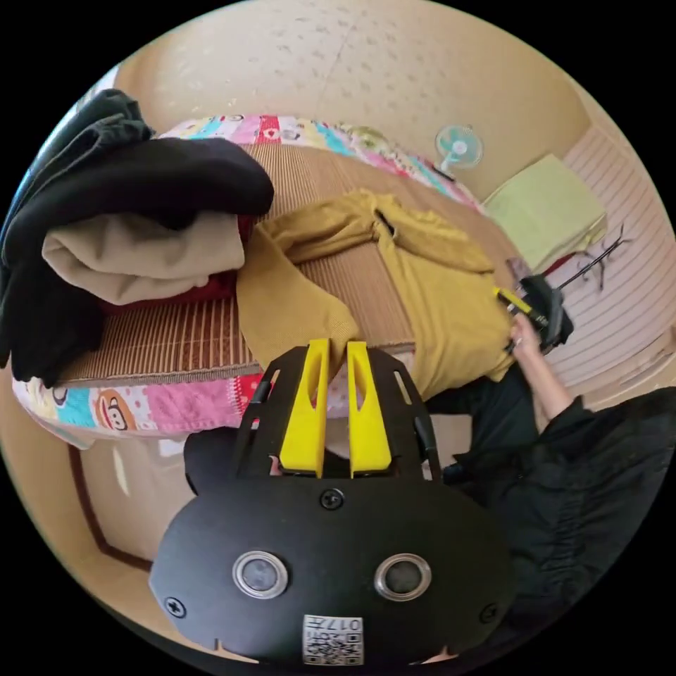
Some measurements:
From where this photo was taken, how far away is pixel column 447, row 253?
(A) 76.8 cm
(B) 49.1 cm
(B) 49.1 cm
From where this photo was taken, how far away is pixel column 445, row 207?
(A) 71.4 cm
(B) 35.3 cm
(A) 71.4 cm
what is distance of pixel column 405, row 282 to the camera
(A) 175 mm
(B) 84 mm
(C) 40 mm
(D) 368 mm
(D) 368 mm
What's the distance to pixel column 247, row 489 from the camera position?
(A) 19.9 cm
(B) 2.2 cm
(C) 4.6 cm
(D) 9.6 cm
(C) 4.6 cm
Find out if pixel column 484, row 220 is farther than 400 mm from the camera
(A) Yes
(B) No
(A) Yes
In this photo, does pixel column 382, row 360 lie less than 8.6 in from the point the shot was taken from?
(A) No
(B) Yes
(B) Yes
